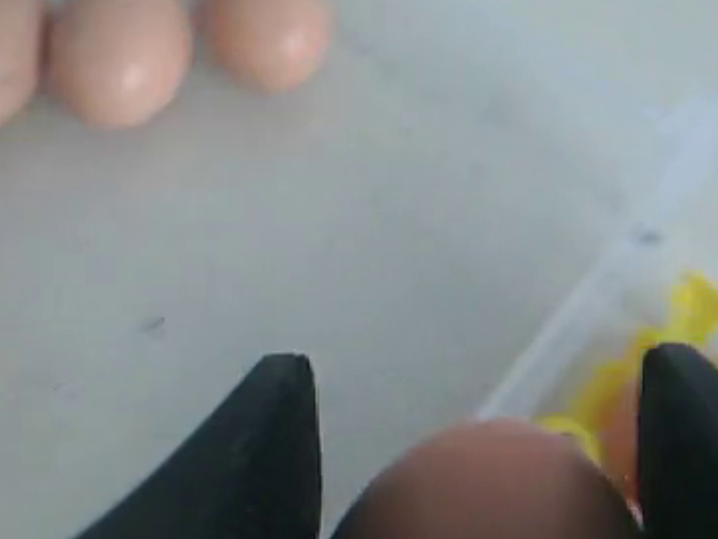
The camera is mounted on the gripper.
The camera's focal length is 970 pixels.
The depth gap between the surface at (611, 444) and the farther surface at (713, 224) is 7.9 cm.
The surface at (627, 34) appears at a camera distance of 37.9 cm.
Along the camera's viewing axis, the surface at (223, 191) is 34.1 cm out.
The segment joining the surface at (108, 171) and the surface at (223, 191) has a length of 3.9 cm.
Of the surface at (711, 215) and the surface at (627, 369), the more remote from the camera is the surface at (711, 215).
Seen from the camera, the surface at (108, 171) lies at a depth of 34.1 cm.
